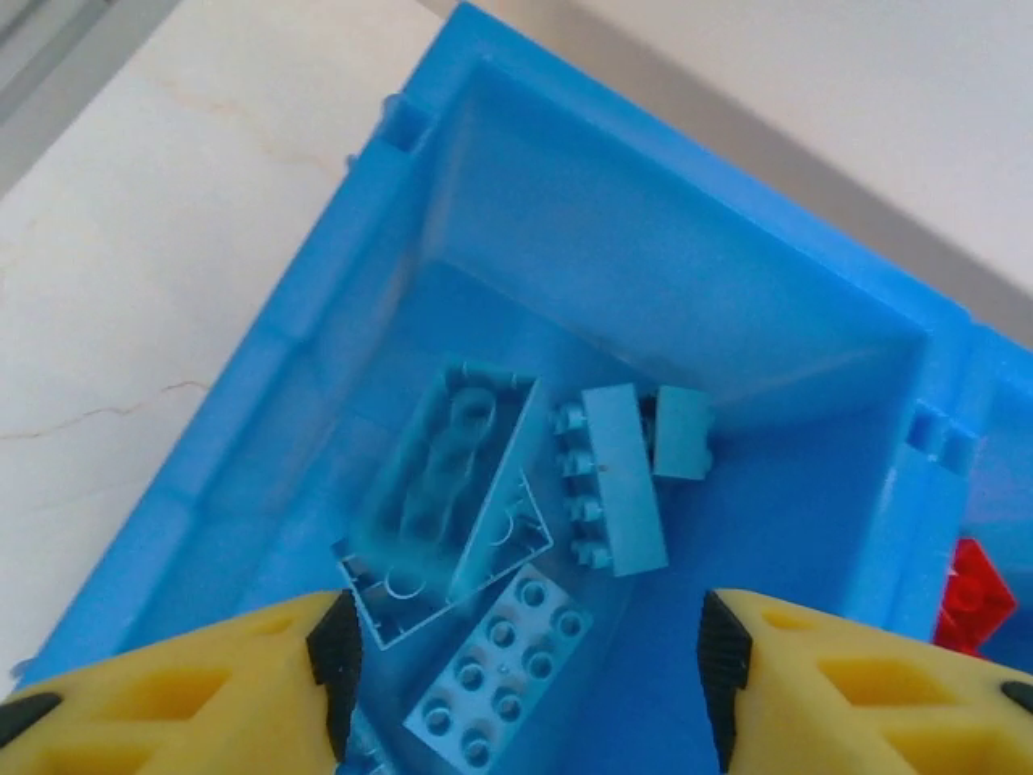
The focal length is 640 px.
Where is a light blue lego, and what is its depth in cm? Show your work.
Pixel: (481, 698)
Opposite edges: (464, 644), (538, 701)
Span in the image = √((538 − 464)² + (701 − 644)²) = 93 px
Physical span ≈ 3.1 cm
Distance = focal length × physical span / span in the image = 640 × 3.1 / 93 = 21.3 cm
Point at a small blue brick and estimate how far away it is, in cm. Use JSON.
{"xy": [396, 606], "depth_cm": 20.1}
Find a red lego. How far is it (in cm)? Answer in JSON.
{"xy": [977, 604], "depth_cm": 24.5}
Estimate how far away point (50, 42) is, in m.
0.24
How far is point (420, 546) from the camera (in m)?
0.20
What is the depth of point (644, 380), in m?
0.25
